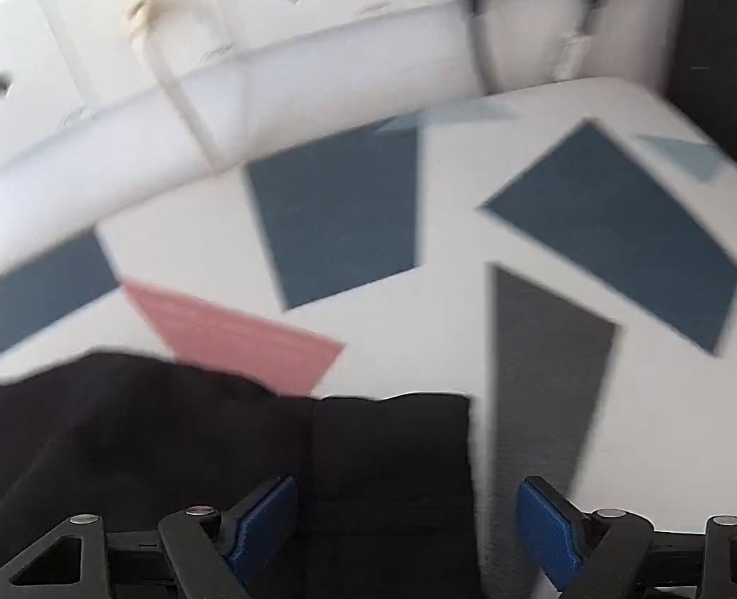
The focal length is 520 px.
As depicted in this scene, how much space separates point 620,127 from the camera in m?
0.245

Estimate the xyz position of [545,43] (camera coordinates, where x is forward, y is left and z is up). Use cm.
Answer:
(26.5, -9.6, 14.8)

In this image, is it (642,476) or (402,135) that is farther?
(402,135)

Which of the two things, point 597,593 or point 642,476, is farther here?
point 642,476

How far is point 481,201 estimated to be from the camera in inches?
8.75

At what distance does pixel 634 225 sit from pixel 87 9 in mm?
259

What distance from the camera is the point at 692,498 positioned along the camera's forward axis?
0.136m

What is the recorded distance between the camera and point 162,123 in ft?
0.807

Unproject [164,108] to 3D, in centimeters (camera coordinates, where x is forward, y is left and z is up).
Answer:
(24.0, 10.2, 9.6)

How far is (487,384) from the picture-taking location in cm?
17.1

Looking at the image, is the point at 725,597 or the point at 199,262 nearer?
the point at 725,597

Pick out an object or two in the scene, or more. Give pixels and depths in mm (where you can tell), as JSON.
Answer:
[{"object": "cover", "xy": [359, 219], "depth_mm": 226}, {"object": "white cable", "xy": [184, 105]}]

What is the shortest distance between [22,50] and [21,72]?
0.011m

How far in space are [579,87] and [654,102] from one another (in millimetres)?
44

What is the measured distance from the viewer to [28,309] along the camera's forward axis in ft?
0.768

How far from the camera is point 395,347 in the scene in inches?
7.29

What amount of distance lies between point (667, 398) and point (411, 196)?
0.439 ft

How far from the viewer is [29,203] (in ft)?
0.814
